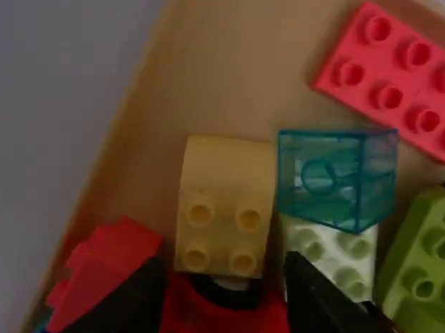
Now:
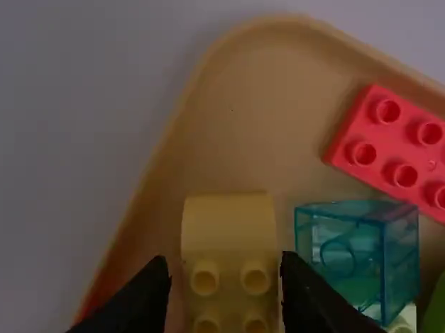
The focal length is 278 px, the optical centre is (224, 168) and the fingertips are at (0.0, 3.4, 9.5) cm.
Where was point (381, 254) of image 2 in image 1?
[359, 166]
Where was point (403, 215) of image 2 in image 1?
[384, 134]
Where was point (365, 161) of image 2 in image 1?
[351, 83]
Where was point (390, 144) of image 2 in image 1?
[378, 64]
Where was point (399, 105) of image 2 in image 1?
[389, 23]
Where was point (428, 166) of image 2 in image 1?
[413, 89]
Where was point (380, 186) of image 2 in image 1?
[363, 109]
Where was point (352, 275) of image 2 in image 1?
[330, 192]
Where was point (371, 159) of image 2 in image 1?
[357, 81]
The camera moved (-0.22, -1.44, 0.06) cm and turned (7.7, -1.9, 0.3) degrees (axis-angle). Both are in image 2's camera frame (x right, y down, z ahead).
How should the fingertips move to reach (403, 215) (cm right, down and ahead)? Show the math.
Match in image 1: (384, 134)
Lens distortion: small
With the camera's turn undone = (384, 134) rotated by (-7.7, 1.9, -0.3) degrees = (395, 170)
Disparity in y = 170 - 215 = -45 px
Pixels from centre = 170 - 168 = 2 px
Depth = (focal length * move down - pixels from centre * move ahead) / disparity = (278 * (-1.44) - 2 * 0.06) / (-45) = (-400.32 - 0.12) / (-45) = -400.44 / (-45) = 8.9 cm
Right of the camera = (x - centre x) * depth / focal length = (403 - 224) * 8.9 / 278 = 5.7 cm
Down from the camera = (y - centre y) * depth / focal length = (215 - 168) * 8.9 / 278 = 1.5 cm
Offset = (right, down, depth) - fingertips = (5.7, 1.5, 8.9) - (0.0, 3.4, 9.5) = (5.7, -1.9, -0.6) cm
Would the fingertips close on that exact spot? no
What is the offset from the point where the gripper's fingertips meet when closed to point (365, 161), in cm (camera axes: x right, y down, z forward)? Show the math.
Match in image 1: (351, 83)
Lens distortion: small
With the camera's turn undone = (351, 83) rotated by (-7.7, 1.9, -0.3) degrees = (358, 121)
Disparity in y = 121 - 161 = -40 px
Pixels from centre = 121 - 168 = -47 px
Depth = (focal length * move down - pixels from centre * move ahead) / disparity = (278 * (-1.44) - (-47) * 0.06) / (-40) = (-400.32 - (-2.82)) / (-40) = -397.5 / (-40) = 9.9 cm
Right of the camera = (x - centre x) * depth / focal length = (365 - 224) * 9.9 / 278 = 5.0 cm
Down from the camera = (y - centre y) * depth / focal length = (161 - 168) * 9.9 / 278 = -0.2 cm
Offset = (right, down, depth) - fingertips = (5.0, -0.2, 9.9) - (0.0, 3.4, 9.5) = (5.0, -3.6, 0.4) cm
Would the fingertips close on that exact spot? no
